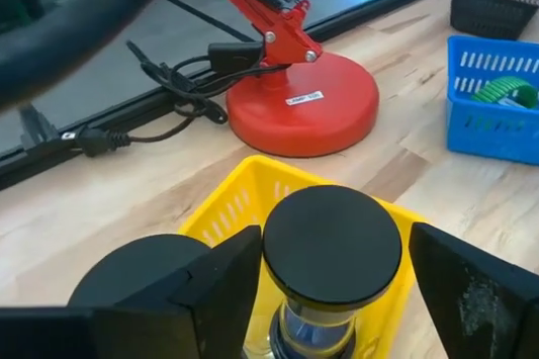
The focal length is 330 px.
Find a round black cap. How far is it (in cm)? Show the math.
Pixel: (331, 236)
Endpoints: (263, 248), (400, 248)
Apparent size = 400 - 263 = 137 px
Physical size ≈ 3.8 cm
Distance = focal length · physical size / apparent size = 330 · 3.8 / 137 = 9.2 cm
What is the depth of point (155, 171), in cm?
27.5
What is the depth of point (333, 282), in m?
0.084
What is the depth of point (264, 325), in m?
0.186
